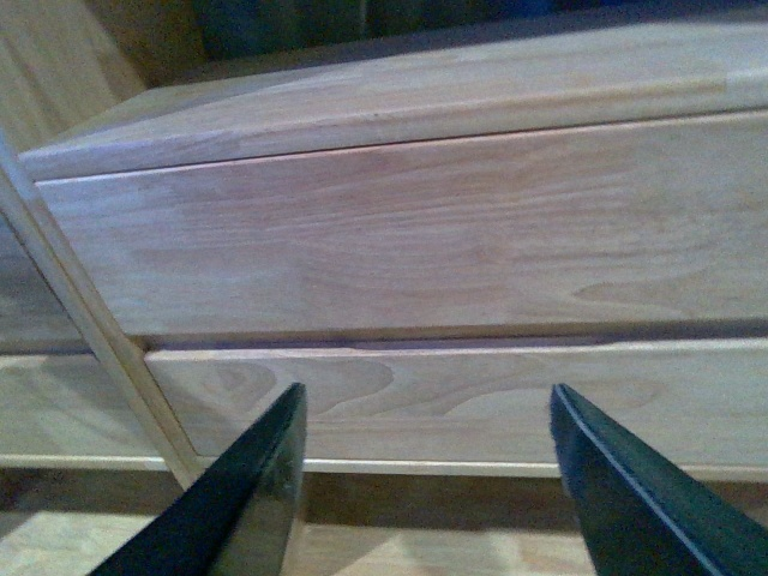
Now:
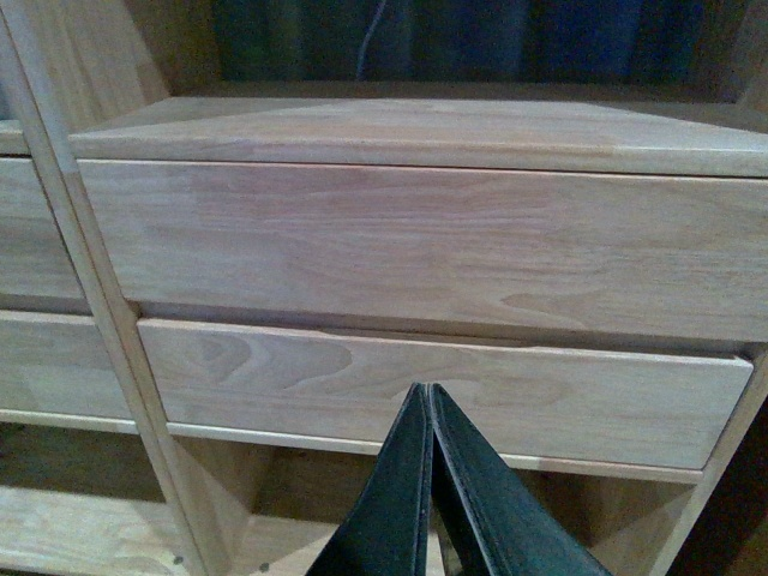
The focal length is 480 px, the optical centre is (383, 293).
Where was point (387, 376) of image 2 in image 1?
[436, 391]
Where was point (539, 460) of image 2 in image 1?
hidden
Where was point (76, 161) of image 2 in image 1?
[34, 184]
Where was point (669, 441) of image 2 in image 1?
out of view
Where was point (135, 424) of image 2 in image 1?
[163, 460]
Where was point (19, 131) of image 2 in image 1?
out of view
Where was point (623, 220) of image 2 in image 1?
[740, 175]
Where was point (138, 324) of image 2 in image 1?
[145, 359]
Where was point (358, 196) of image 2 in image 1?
[378, 185]
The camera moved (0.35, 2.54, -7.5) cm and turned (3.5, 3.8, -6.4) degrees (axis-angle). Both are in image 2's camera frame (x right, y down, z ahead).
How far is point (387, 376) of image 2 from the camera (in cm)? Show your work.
Same point in image 1: (436, 391)
Lens distortion: small
Without the rotation = (436, 391) rotated by (-3.5, -3.8, 6.4) degrees = (392, 425)
Disparity in y = 425 − 376 = 49 px
Pixels from centre = 425 − 293 = 132 px
Depth = (focal length × move down − pixels from centre × move ahead) ÷ disparity = (480 × 2.54 − 132 × (-7.5)) ÷ 49 = (1219.2 − (-990)) ÷ 49 = 2209.2 ÷ 49 = 45.1 cm
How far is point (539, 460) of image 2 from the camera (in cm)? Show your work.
Same point in image 1: hidden, so can't triangulate
Depth ≈ 48.0 cm
